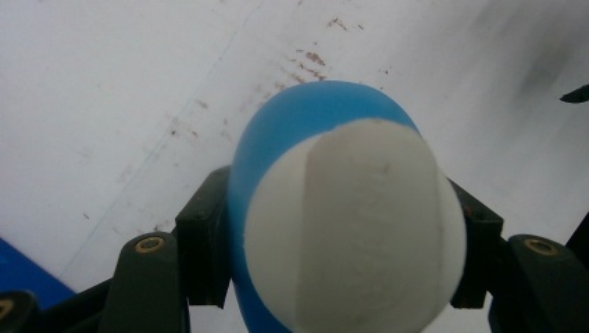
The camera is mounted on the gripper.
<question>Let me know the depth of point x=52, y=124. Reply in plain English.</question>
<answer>The depth of point x=52, y=124 is 233 millimeters.</answer>
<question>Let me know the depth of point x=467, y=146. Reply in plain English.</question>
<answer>The depth of point x=467, y=146 is 227 millimeters.</answer>
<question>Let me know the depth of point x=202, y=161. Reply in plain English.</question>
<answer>The depth of point x=202, y=161 is 229 millimeters.</answer>
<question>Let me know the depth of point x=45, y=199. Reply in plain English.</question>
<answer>The depth of point x=45, y=199 is 230 millimeters.</answer>
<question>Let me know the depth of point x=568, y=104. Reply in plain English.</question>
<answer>The depth of point x=568, y=104 is 228 millimeters.</answer>
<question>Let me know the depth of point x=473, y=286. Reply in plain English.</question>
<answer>The depth of point x=473, y=286 is 74 millimeters.</answer>
